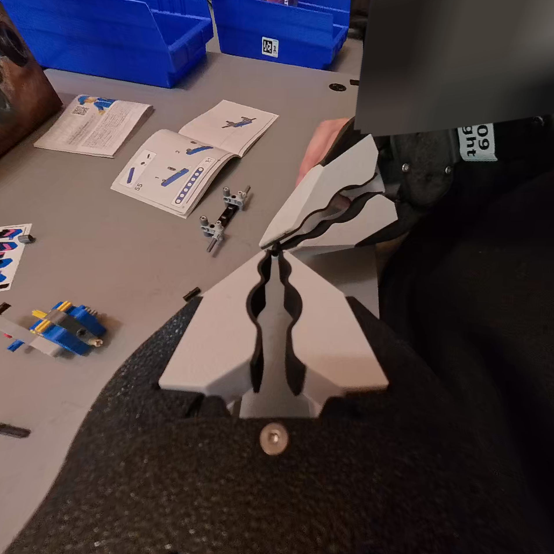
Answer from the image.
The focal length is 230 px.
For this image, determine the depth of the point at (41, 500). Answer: about 13.5 centimetres
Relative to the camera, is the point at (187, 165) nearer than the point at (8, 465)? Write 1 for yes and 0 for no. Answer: 0
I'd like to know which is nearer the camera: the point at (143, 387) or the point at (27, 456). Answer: the point at (143, 387)
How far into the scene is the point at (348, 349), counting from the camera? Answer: about 7.4 centimetres
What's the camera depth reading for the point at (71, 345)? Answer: about 16.1 centimetres
